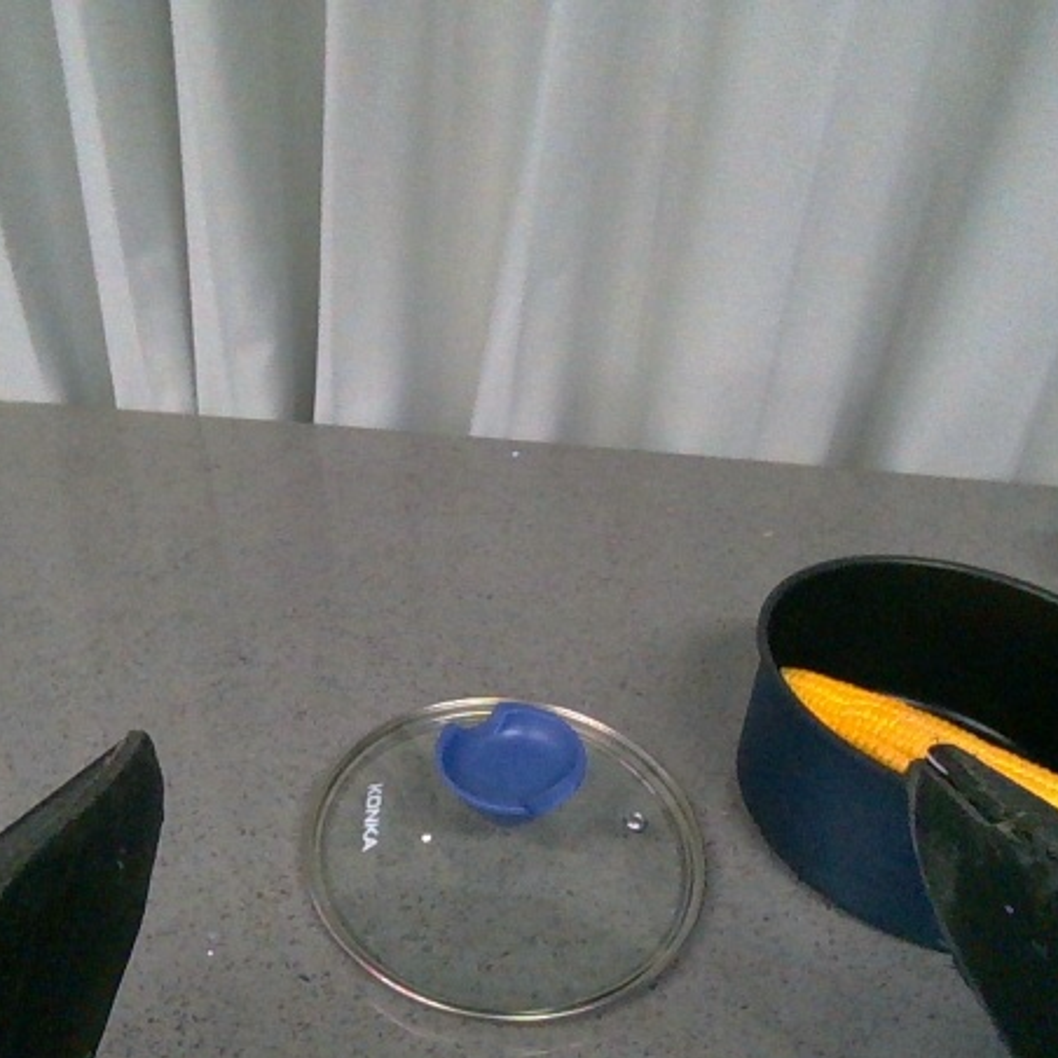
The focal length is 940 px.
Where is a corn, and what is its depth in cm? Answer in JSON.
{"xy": [876, 724], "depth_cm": 38.0}
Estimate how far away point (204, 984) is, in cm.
34.2
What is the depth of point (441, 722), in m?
0.463
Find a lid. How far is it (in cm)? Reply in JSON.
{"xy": [523, 890], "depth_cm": 38.1}
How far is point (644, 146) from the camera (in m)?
0.640
